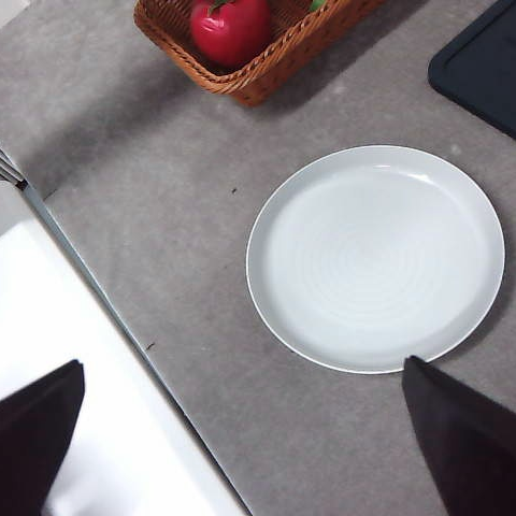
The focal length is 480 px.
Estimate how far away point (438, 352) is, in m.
0.32
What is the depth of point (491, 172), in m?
0.37
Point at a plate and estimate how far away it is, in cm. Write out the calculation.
Position in the image: (375, 259)
Edge pixels: (246, 259), (504, 259)
Size in the image = 504 − 246 = 258 px
Real size ≈ 18.7 cm
Depth = focal length × real size / size in the image = 480 × 18.7 / 258 = 34.8 cm
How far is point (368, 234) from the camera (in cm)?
38.3
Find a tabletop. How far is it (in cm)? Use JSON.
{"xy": [161, 194], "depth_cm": 47.6}
